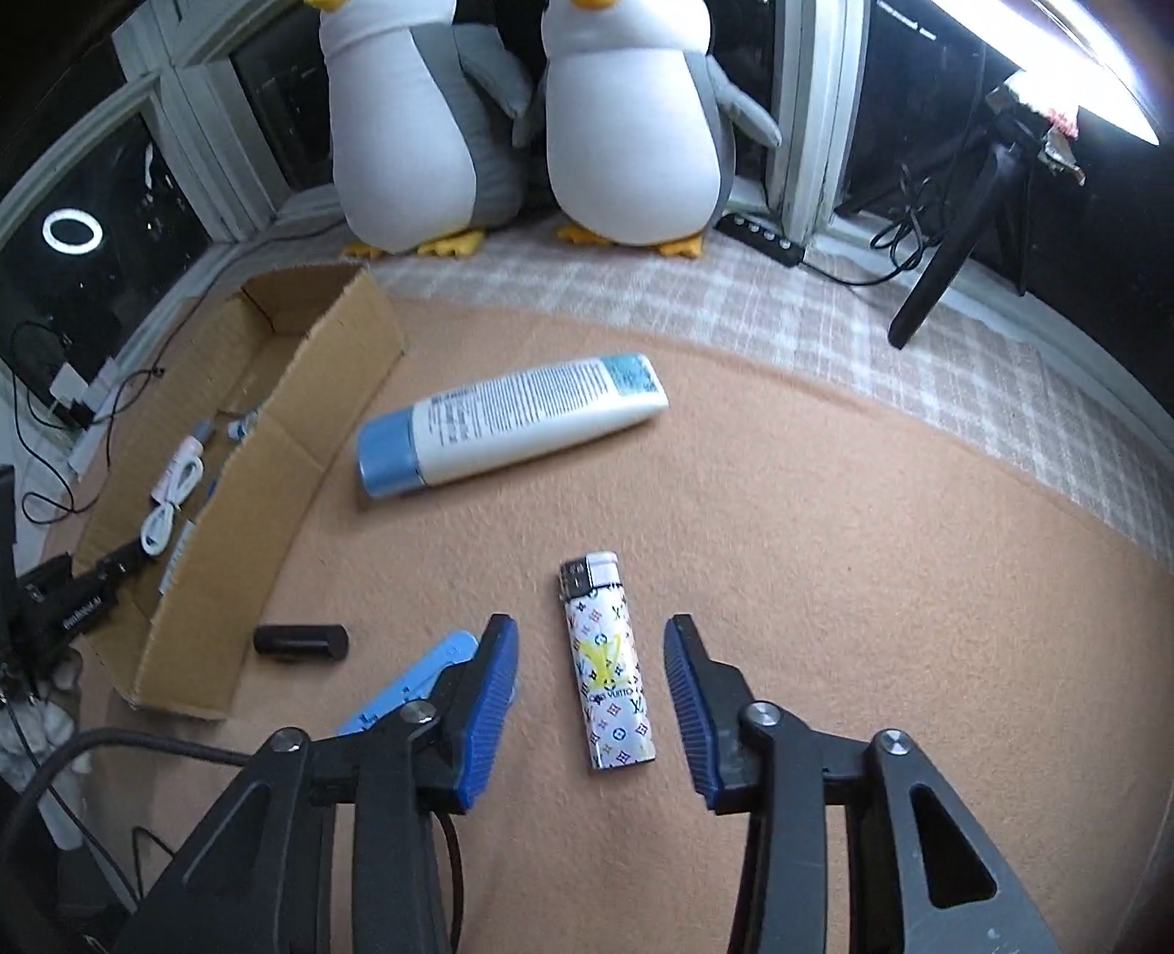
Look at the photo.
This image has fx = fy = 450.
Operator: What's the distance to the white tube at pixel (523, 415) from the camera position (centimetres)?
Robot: 19.0
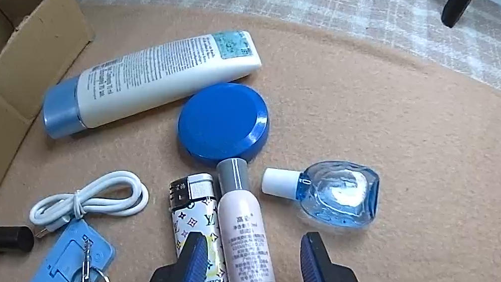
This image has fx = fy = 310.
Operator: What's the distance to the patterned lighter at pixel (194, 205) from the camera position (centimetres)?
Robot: 14.7
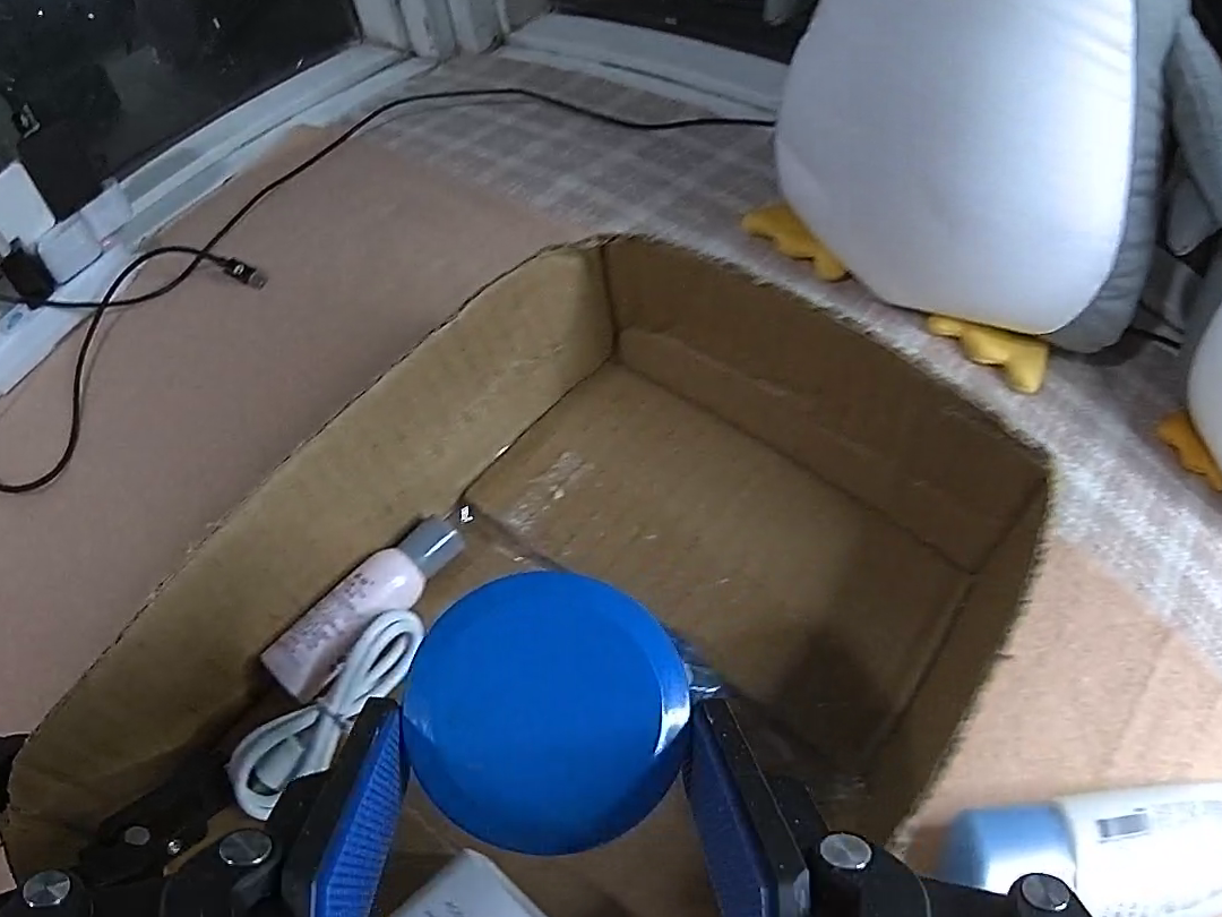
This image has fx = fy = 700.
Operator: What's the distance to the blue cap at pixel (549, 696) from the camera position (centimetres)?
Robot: 11.1
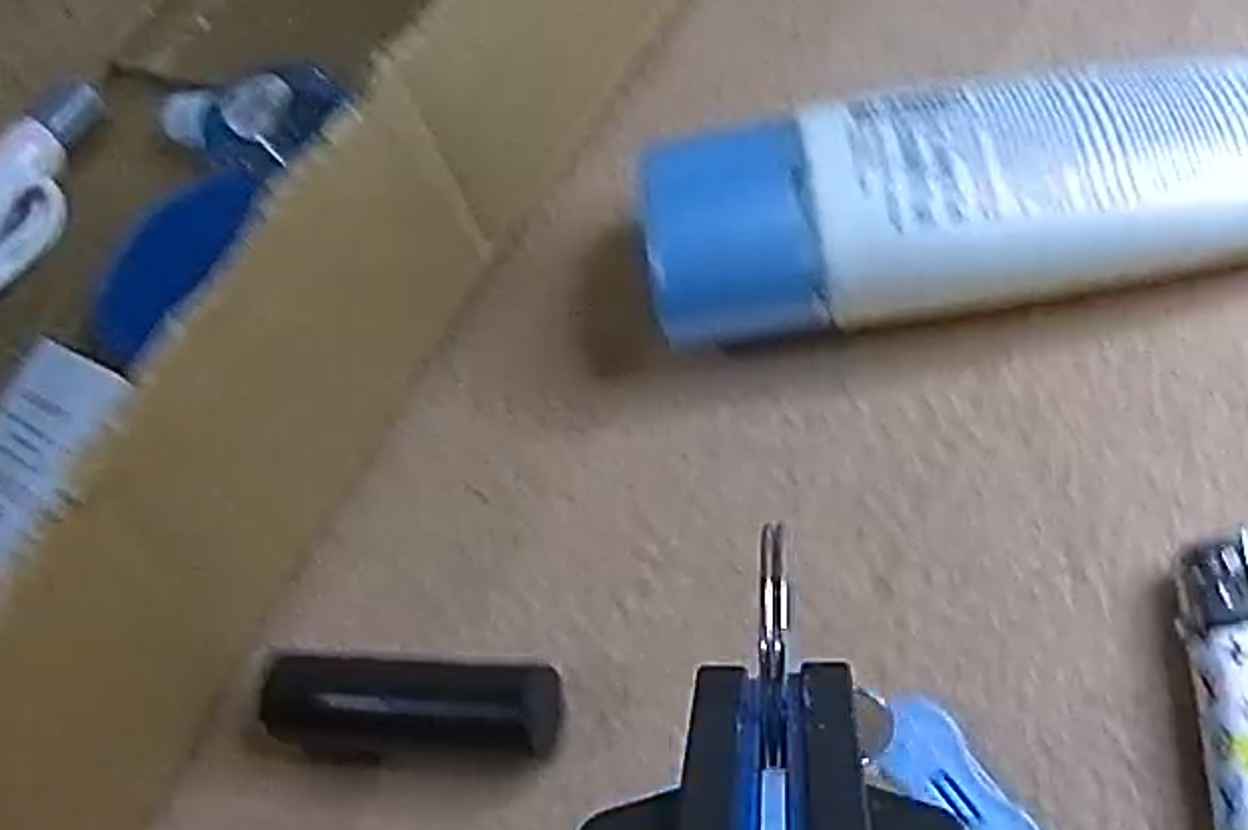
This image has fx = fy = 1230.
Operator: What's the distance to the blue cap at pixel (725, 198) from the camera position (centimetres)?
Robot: 21.3
